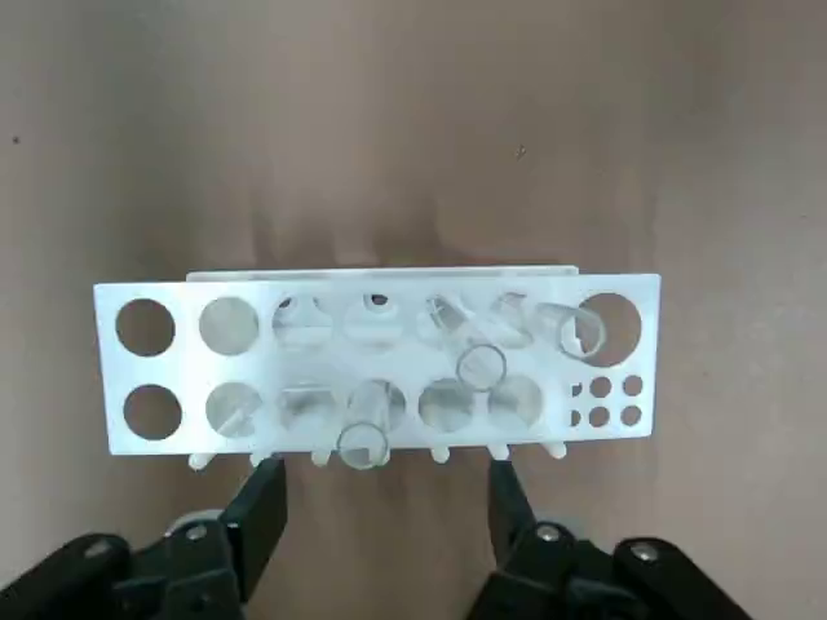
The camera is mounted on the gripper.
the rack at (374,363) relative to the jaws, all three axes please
left 0.9 centimetres, up 2.8 centimetres, forward 4.2 centimetres

